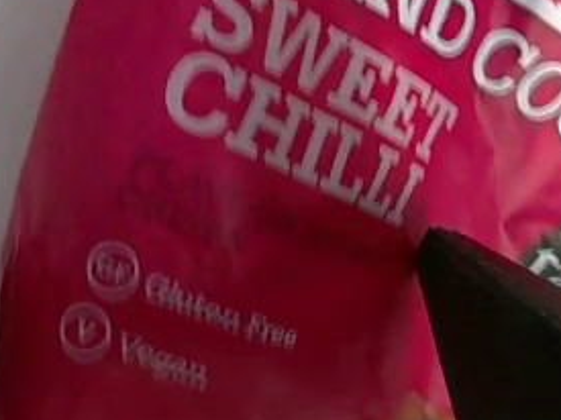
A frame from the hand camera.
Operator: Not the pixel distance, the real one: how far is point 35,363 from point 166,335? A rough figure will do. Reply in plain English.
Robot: That's roughly 2 cm.
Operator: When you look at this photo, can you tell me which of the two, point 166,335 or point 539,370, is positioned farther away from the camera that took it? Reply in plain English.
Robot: Looks like point 166,335.
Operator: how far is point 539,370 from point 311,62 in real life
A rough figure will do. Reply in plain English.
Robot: It's about 6 cm.
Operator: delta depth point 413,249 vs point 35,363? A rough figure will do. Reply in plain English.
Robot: About 2 cm.
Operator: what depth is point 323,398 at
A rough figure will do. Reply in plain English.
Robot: It's roughly 14 cm from the lens.
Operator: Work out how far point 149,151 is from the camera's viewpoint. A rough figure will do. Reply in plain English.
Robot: 12 cm or so.
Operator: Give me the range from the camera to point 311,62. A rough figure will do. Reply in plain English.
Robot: It's about 13 cm away.
